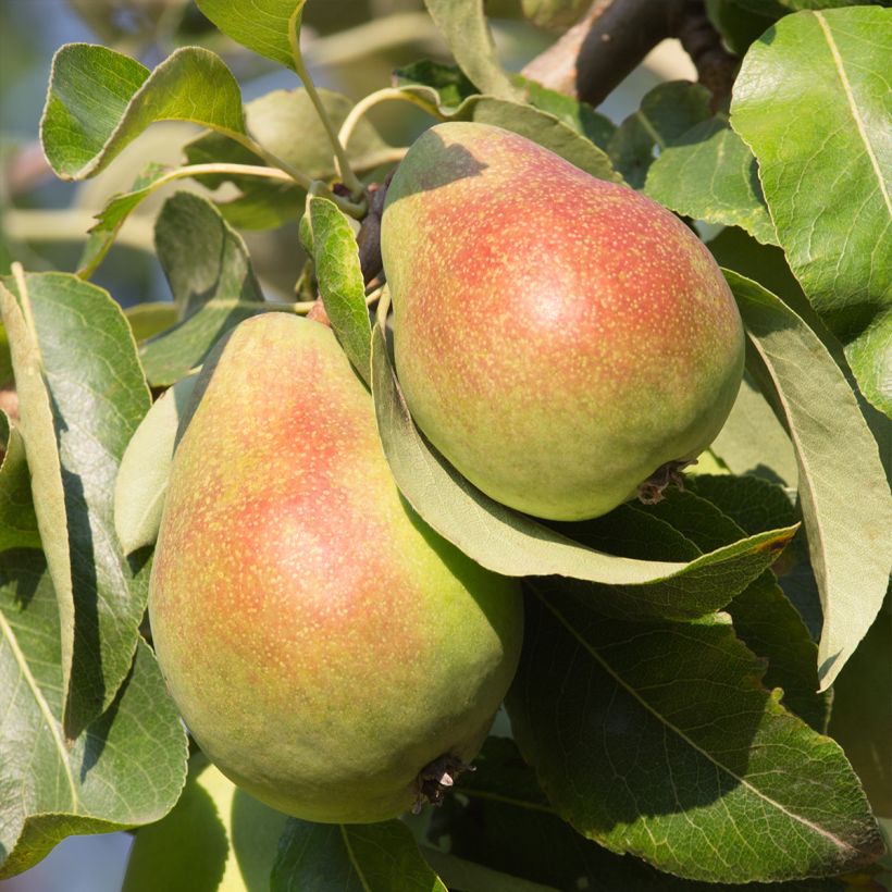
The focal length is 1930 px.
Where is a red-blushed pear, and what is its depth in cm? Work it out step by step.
Location: (319, 592)
Opposite edges: (232, 335), (393, 814)
Apparent size = sqrt((393 - 232)^2 + (814 - 335)^2) = 505 px
True size: about 9.0 cm
Distance = focal length * true size / apparent size = 1930 * 9.0 / 505 = 34.4 cm
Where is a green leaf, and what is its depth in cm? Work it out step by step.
Location: (542, 542)
Opposite edges: (385, 454), (721, 604)
Apparent size = sqrt((721 - 385)^2 + (604 - 454)^2) = 368 px
True size: about 6.6 cm
Distance = focal length * true size / apparent size = 1930 * 6.6 / 368 = 34.6 cm
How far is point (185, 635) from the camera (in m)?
0.35
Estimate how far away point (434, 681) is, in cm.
34.1
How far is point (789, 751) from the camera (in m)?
0.37
